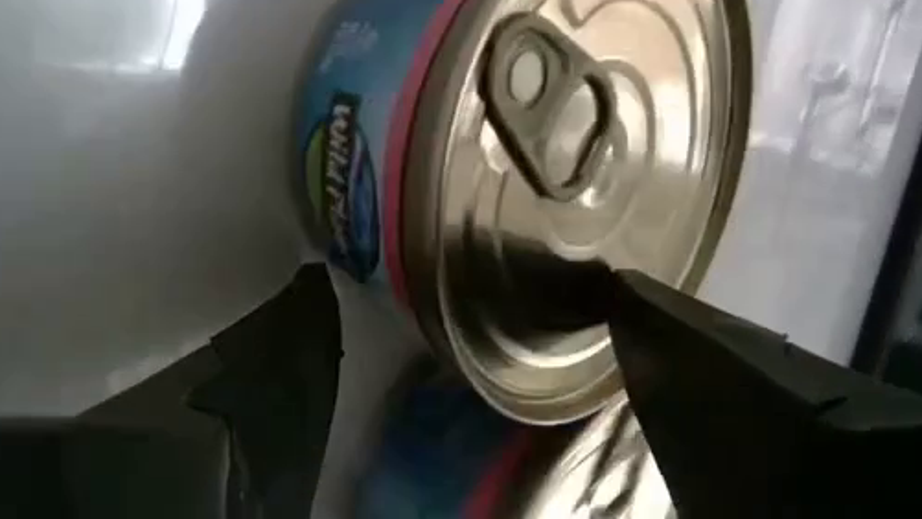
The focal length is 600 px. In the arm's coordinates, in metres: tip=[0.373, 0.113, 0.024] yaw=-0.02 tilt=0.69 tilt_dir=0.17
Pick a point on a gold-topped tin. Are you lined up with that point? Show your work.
Gold-topped tin: at (564, 149)
Where the gripper would land if it went straight down: (481, 291)
Error right in the picture ≈ -0.001 m
Error up in the picture ≈ 0.029 m
Picture right, in the arm's axes = (cos(yaw), sin(yaw)) = (cos(-0.02), sin(-0.02)) = (1.000, -0.020)
Picture up, in the arm's axes = (-sin(yaw), cos(yaw)) = (0.020, 1.000)
Move = error right × picture right + error up × picture up = -0.001 × (1.000, -0.020) + 0.029 × (0.020, 1.000) = (0.000, 0.029) m
Target = tip + move = (0.373, 0.113) + (0.000, 0.029) = (0.373, 0.142) m
Distance to move = √(0.000² + 0.029²) = 0.029 m
Lined up (within 0.02 m)? 0.029 ≥ 0.02, so no
